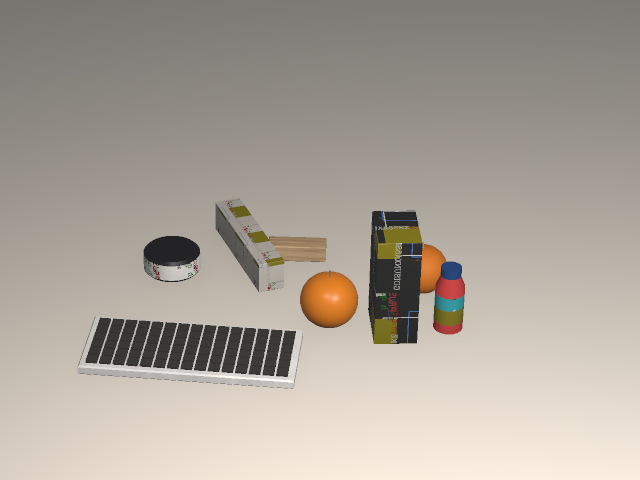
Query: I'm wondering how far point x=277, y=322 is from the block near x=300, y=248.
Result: I get 0.6 ft.
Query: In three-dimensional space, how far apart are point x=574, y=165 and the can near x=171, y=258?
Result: Roughly 2.5 ft.
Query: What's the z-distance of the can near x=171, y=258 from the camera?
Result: Approximately 9.8 ft.
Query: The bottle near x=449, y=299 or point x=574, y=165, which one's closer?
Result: The bottle near x=449, y=299 sits closer.
